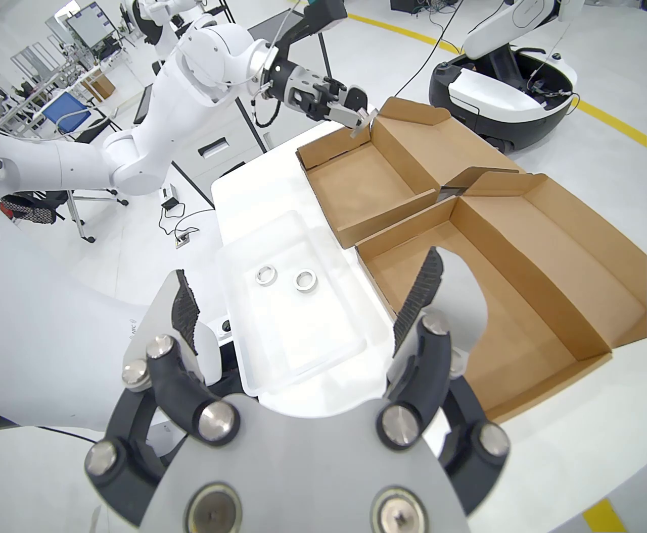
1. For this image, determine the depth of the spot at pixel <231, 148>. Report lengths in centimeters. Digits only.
105.2
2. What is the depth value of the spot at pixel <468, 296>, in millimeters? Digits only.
79
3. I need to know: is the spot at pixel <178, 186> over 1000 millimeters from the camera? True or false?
true
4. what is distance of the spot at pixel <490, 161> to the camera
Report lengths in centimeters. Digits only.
57.5
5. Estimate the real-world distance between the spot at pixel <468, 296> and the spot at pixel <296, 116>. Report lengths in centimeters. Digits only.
113.3
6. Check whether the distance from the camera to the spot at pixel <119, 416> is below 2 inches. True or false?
false
